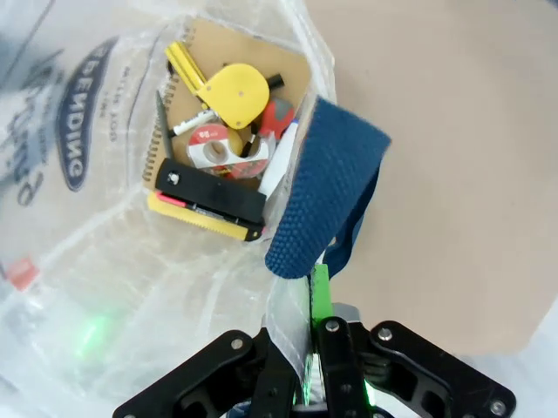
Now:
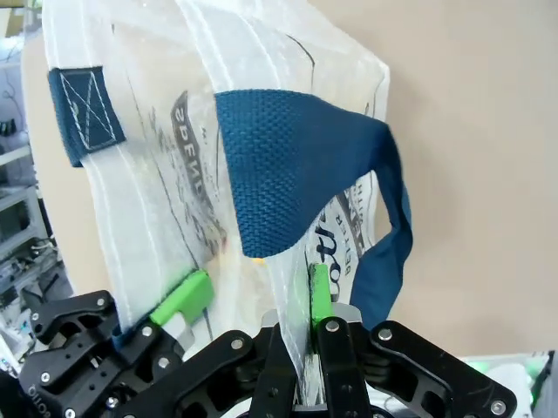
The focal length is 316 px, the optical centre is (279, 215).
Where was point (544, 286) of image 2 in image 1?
[442, 281]
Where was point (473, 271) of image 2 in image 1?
[366, 251]
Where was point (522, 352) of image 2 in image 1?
hidden
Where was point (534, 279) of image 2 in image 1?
[431, 273]
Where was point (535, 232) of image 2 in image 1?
[438, 223]
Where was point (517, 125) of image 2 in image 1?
[434, 112]
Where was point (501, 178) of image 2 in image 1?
[408, 160]
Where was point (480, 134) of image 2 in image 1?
[393, 112]
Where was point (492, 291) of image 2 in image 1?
[384, 276]
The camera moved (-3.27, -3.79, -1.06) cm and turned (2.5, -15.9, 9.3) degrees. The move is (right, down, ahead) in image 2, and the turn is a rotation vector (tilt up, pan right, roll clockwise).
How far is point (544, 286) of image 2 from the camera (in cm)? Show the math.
In image 1: (442, 281)
Lens distortion: too large to triangulate
Estimated depth ≈ 33.1 cm
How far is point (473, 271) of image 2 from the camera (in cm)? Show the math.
In image 1: (366, 251)
Lens distortion: too large to triangulate
Estimated depth ≈ 35.8 cm
